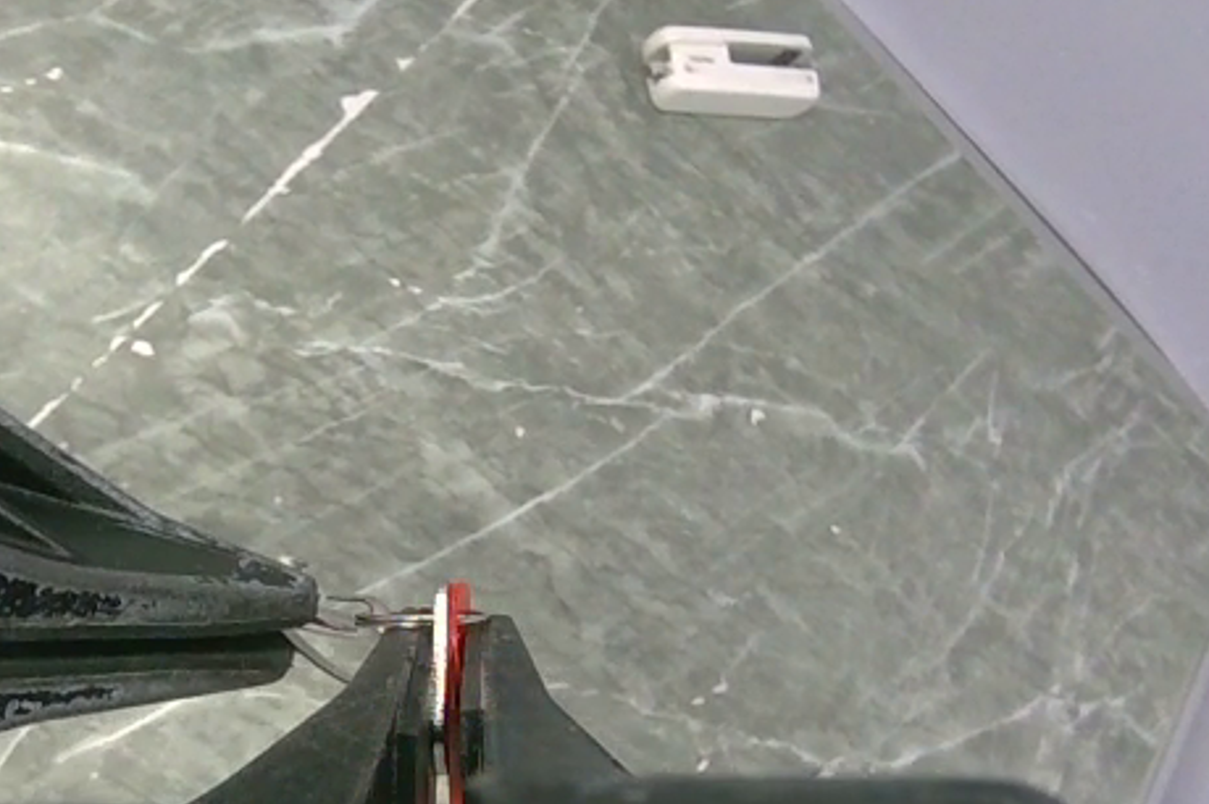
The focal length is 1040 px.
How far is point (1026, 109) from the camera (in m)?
0.641
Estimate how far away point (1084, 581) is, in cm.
63.3
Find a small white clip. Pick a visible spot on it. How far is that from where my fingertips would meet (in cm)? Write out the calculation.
Where the fingertips would meet: at (479, 619), depth ≈ 14.9 cm
Small white clip: at (705, 69), depth ≈ 55.3 cm
Forward = object depth − fingertip depth = 55.3 − 14.9 = 40.4 cm
Right of the fingertips ≈ 11.3 cm
Down from the fingertips ≈ -24.9 cm
Distance = √(forward² + right² + down²) = √(40.4² + 11.3² + (-24.9)²) = 48.8 cm
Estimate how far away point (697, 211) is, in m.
0.569
